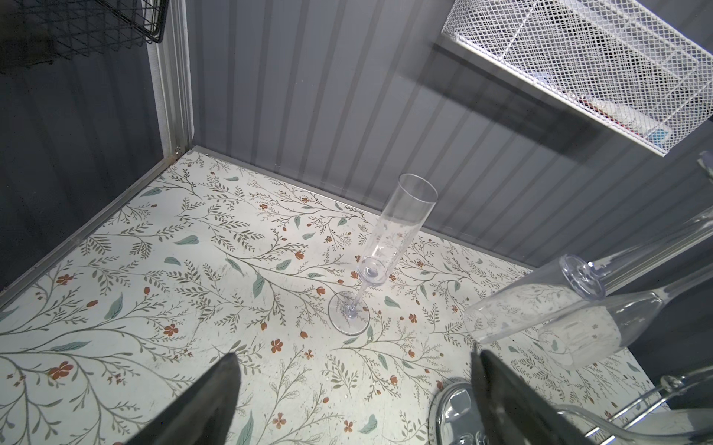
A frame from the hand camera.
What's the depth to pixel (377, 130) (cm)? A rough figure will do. I'd say 53 cm.
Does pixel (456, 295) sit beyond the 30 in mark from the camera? no
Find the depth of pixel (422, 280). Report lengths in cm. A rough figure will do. That's 52 cm.
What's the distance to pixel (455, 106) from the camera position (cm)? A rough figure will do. I'd say 49 cm.
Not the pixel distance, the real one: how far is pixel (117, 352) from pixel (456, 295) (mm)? Around 536 mm.
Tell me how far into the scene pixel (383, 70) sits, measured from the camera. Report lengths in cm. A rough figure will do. Looks like 46 cm.
